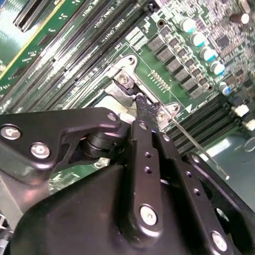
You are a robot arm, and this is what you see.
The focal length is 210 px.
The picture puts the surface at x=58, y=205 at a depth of 59 mm.
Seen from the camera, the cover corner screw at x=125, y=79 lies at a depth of 158 mm.
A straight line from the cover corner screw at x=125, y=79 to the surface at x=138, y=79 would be 12 mm long.
